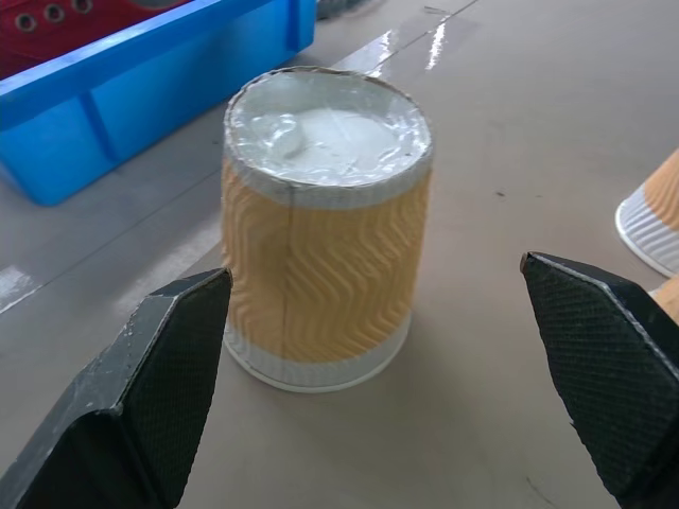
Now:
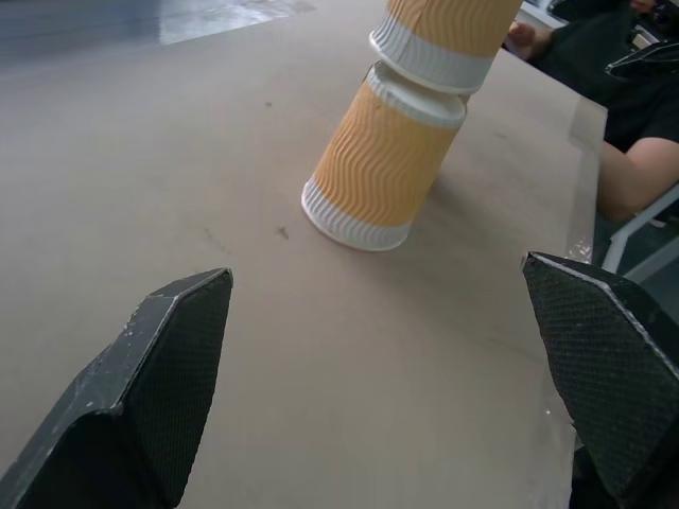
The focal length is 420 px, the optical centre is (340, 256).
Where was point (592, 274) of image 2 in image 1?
on the gripper
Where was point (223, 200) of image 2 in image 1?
[520, 394]
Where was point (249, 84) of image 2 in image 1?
[460, 163]
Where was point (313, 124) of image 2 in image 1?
[566, 207]
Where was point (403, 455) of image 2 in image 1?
out of view
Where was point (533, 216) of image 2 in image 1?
out of view
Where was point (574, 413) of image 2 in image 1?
on the gripper
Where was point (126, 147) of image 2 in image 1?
hidden
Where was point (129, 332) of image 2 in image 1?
on the gripper
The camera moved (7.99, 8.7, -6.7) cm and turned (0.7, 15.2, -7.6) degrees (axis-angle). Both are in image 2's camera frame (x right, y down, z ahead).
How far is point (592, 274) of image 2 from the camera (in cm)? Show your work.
In image 1: it moves with the camera, so can't triangulate
Depth by eye ≈ 7.8 cm
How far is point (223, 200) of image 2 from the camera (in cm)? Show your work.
In image 1: (520, 394)
Lens distortion: small
Corrected for the turn = (520, 394) rotated by (-0.7, -15.2, 7.6) degrees = (381, 404)
Disparity in y = 404 - 200 = 204 px
Pixels from centre = 404 - 256 = 148 px
Depth = (focal length × move down - pixels from centre × move ahead) / disparity = (420 × 8.7 - 148 × (-6.7)) / 204 = (3654 - (-991.6)) / 204 = 4645.6 / 204 = 22.8 cm
